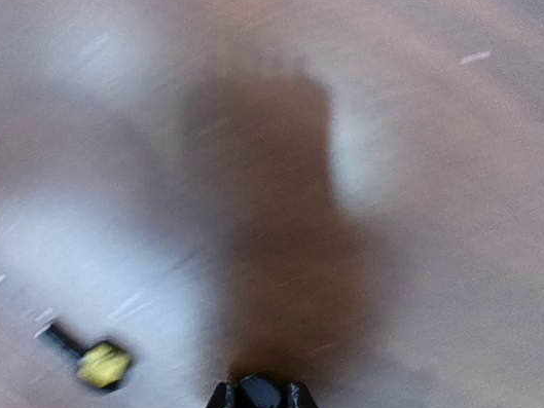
Can you tell if pixel (19, 357) is more than 5.5 cm away from the camera?
A: Yes
B: No
A
Depth of pixel (239, 388) from the viewer?
A: 4.0 cm
B: 8.8 cm
B
distance pixel (124, 170) and pixel (537, 162)
A: 6.0 cm
B: 11.4 cm
C: 3.1 cm
B
How far is pixel (537, 162) from me, looking through this camera?
A: 27.9 cm
B: 8.0 cm
C: 14.9 cm
D: 4.3 cm
B
